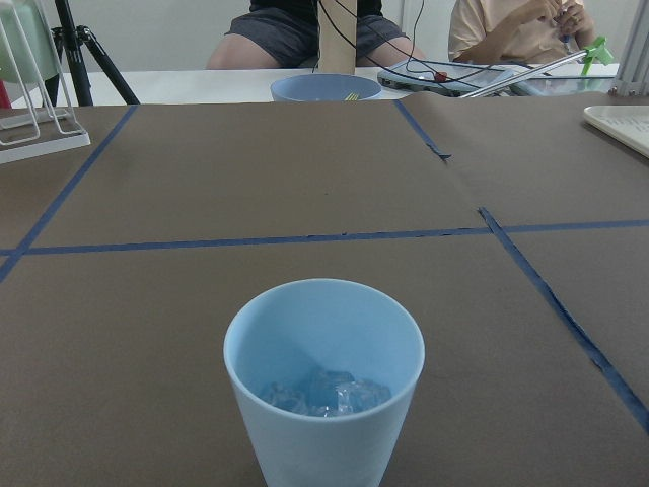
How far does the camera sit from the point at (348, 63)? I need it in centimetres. 127.5
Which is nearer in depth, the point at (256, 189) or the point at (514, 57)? point at (256, 189)
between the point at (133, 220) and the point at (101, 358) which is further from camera point at (133, 220)
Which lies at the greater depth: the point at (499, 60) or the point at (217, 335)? point at (499, 60)
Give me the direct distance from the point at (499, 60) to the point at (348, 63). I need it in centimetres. 53.1
